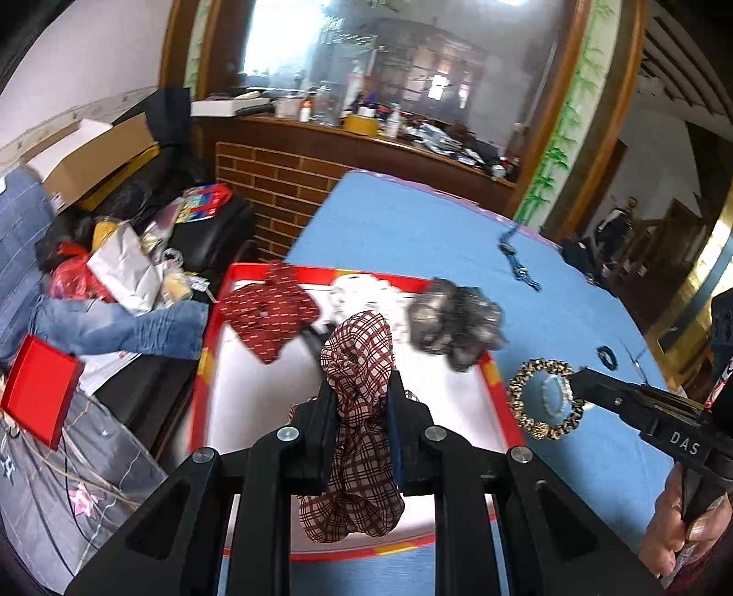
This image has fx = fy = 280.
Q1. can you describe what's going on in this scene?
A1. a gripper is reaching over a blue-covered table in a cluttered room, with bunched-up fabric pieces in front of it. clothes, bags and a cardboard box are piled up on the left, and a brick counter full of odds and ends sits at the back under a big mirror. on the right, someone's hand is on a second black gripper device near a leopard-print loop.

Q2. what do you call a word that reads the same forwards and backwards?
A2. it's called a palindrome, like "level".

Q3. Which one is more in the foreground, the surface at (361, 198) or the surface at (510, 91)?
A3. The surface at (361, 198)

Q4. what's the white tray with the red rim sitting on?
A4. the blue-covered table

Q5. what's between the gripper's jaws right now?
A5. a bunched-up plaid cloth piece

